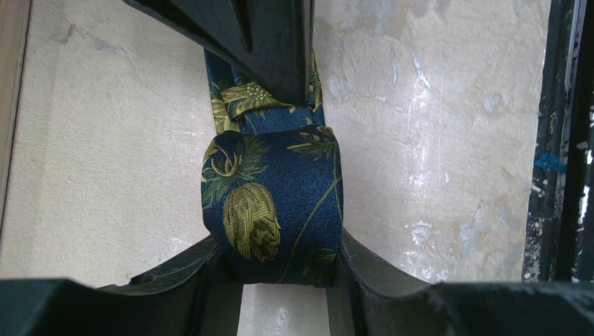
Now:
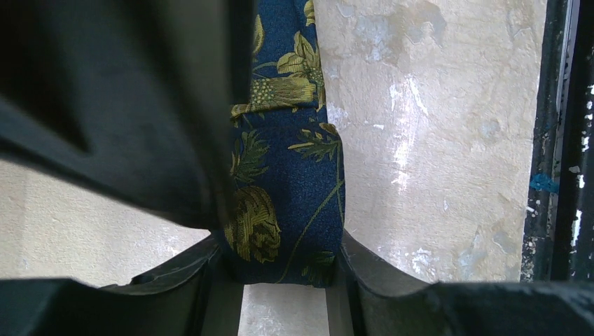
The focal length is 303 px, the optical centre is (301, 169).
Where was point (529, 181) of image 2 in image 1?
[535, 158]
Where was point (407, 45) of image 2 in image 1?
[410, 19]
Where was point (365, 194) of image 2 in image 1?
[366, 165]
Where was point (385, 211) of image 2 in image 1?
[385, 182]
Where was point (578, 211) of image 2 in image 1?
[586, 187]
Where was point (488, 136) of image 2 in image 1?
[491, 109]
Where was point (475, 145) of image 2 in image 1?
[477, 119]
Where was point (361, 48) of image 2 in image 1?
[365, 23]
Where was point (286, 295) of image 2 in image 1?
hidden
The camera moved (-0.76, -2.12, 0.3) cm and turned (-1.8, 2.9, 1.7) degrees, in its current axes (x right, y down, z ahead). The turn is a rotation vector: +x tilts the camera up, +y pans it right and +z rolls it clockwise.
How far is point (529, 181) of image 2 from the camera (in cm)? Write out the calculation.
Same point in image 1: (535, 158)
Lens distortion: small
With the camera's turn undone = (535, 158) rotated by (1.8, -2.9, -1.7) degrees = (511, 143)
Parallax in y = 143 - 181 = -38 px
Pixels from centre = 143 - 169 = -26 px
Depth = (focal length * move down - pixels from centre * move ahead) / parallax = (303 * (-2.12) - (-26) * 0.3) / (-38) = (-642.36 - (-7.8)) / (-38) = -634.56 / (-38) = 16.7 cm
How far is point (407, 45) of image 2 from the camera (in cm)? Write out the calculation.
Same point in image 1: (410, 19)
Lens distortion: small
With the camera's turn undone = (410, 19) rotated by (1.8, -2.9, -1.7) degrees = (390, 7)
Parallax in y = 7 - 45 = -38 px
Pixels from centre = 7 - 169 = -162 px
Depth = (focal length * move down - pixels from centre * move ahead) / parallax = (303 * (-2.12) - (-162) * 0.3) / (-38) = (-642.36 - (-48.6)) / (-38) = -593.76 / (-38) = 15.6 cm
